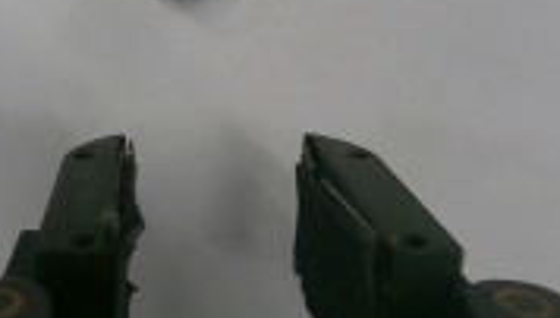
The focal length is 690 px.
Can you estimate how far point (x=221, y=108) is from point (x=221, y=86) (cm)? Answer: 0.4 cm
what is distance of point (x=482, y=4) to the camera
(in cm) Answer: 13.5 cm
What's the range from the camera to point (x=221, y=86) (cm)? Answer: 13.1 cm
